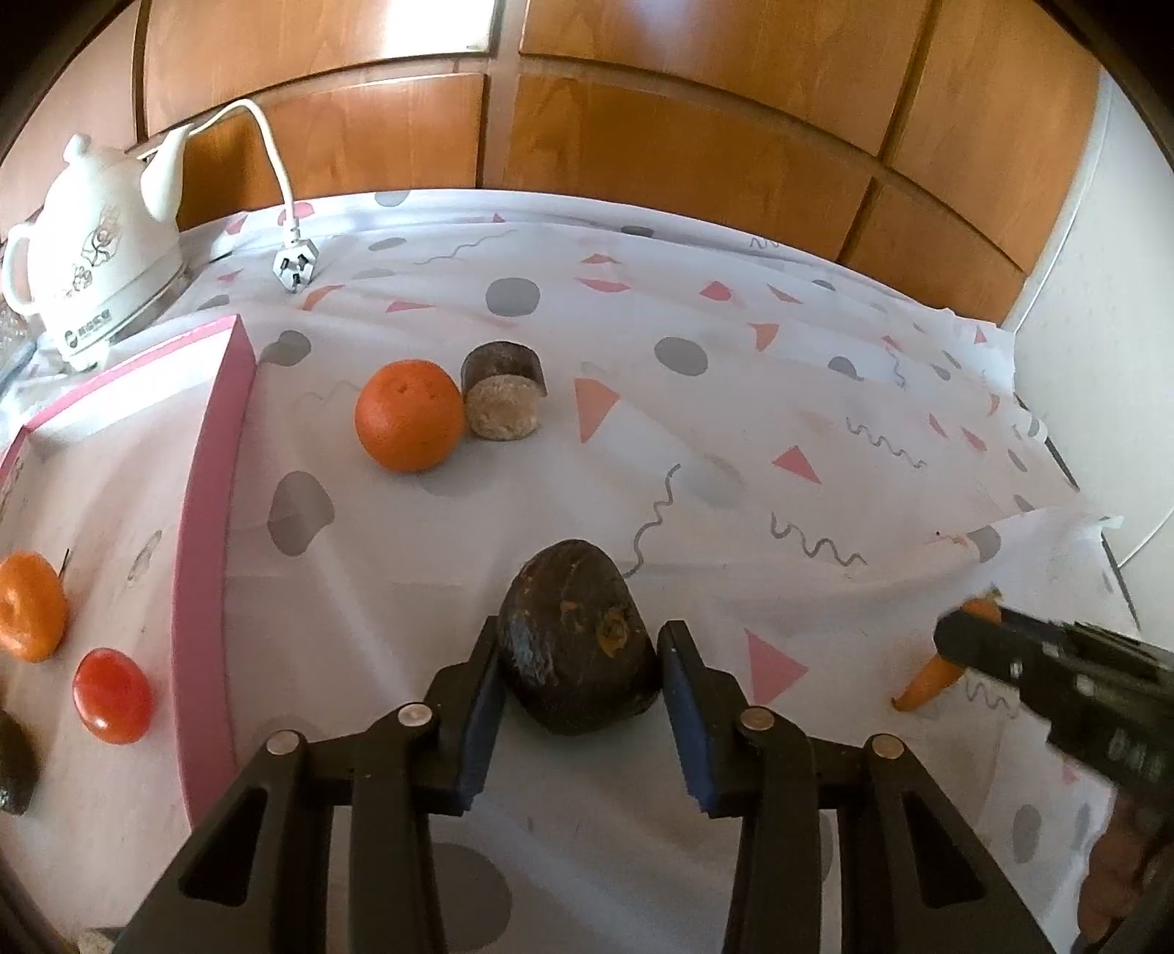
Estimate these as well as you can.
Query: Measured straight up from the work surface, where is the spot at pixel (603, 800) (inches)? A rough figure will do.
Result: 0 in
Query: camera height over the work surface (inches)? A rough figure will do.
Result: 5 in
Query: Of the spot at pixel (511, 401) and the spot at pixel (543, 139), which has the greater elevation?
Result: the spot at pixel (543, 139)
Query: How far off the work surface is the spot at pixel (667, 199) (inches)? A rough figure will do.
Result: 2 in
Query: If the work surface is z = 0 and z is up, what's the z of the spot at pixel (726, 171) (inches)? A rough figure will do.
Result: 4 in
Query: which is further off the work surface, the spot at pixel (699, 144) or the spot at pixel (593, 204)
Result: the spot at pixel (699, 144)
